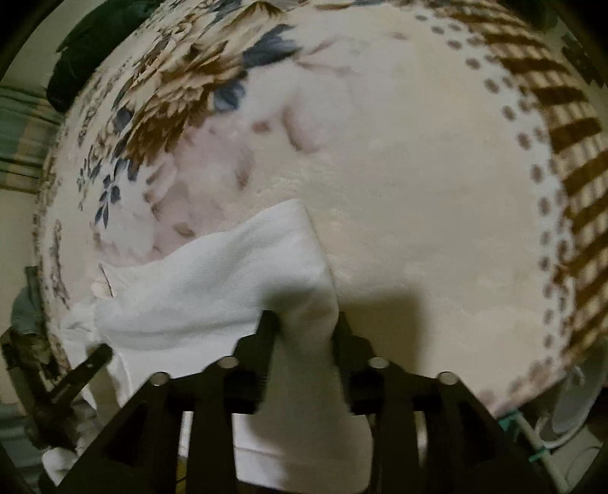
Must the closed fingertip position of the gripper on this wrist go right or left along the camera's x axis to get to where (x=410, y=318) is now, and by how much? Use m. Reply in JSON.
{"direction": "right", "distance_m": 0.059}

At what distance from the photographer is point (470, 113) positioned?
0.084m

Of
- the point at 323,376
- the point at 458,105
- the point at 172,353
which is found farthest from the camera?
the point at 172,353

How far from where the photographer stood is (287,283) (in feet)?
0.414

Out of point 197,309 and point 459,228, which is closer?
point 459,228

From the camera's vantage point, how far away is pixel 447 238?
0.109m

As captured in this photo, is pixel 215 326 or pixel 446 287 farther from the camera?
pixel 215 326

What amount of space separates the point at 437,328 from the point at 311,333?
74mm

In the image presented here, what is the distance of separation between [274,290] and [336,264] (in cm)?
3.7

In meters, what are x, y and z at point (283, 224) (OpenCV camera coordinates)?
(-0.010, -0.019, 0.124)

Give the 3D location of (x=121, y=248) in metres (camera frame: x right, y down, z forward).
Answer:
(-0.206, -0.012, 0.206)

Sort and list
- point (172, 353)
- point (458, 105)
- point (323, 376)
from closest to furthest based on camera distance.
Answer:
1. point (458, 105)
2. point (323, 376)
3. point (172, 353)

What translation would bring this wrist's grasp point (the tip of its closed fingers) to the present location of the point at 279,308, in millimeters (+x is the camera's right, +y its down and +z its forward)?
(-14, -9, 0)

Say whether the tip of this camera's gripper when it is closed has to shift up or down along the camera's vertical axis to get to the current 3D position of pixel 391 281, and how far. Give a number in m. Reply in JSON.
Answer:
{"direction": "up", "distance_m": 0.025}

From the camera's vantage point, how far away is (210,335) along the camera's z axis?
0.152m

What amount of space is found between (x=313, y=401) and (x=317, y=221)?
0.113 metres

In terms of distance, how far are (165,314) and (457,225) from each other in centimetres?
20.5

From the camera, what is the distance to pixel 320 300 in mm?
123

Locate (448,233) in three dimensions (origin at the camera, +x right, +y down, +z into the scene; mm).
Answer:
(79, -14, 109)

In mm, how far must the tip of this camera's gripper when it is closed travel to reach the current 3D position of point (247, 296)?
37

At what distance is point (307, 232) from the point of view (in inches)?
4.87

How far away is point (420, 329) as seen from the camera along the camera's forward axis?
0.116 metres

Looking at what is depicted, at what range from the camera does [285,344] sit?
0.131 m

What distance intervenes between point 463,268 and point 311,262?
8.6 cm

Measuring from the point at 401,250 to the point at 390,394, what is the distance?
79 mm

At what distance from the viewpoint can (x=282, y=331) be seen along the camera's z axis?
129mm

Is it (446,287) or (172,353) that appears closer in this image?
(446,287)
